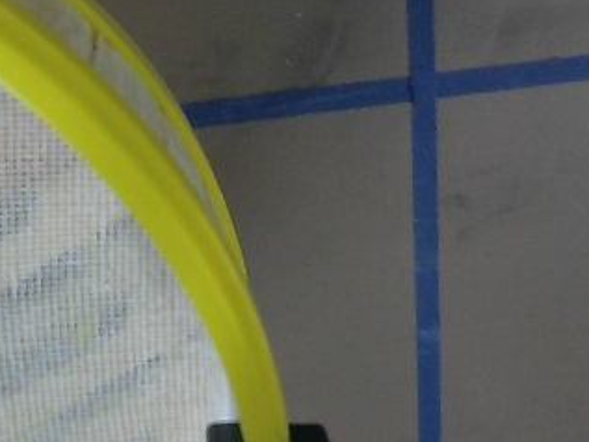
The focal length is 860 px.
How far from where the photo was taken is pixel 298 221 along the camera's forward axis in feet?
1.101

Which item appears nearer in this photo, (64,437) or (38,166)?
(38,166)

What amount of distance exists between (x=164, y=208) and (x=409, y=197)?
231mm

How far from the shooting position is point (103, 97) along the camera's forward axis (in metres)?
0.112

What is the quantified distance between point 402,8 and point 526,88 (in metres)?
0.058

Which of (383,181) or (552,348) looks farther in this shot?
(552,348)

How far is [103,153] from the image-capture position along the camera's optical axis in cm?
11.3

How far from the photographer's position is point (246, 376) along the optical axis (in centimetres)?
13.3

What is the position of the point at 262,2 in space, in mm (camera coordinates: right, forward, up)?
(-11, 302, 77)

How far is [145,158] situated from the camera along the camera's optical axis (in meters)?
0.116

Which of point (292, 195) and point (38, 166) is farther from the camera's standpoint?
point (292, 195)

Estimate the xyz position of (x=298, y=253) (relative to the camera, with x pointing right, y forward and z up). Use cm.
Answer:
(0.1, 34.1, -1.3)

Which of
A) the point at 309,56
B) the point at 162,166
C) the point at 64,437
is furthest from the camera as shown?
the point at 309,56

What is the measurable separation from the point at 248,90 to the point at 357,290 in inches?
3.70

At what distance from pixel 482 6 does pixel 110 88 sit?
0.761 feet

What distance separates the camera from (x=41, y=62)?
106 mm

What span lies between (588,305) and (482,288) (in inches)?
1.84

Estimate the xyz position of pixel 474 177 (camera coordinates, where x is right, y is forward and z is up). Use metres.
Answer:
(0.069, 0.343, 0.017)

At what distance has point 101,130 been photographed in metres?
0.112

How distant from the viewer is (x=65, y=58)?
109mm

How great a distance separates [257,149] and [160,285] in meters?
0.172

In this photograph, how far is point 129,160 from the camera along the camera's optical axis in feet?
0.375

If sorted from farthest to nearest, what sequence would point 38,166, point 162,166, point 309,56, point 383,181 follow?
point 383,181
point 309,56
point 38,166
point 162,166
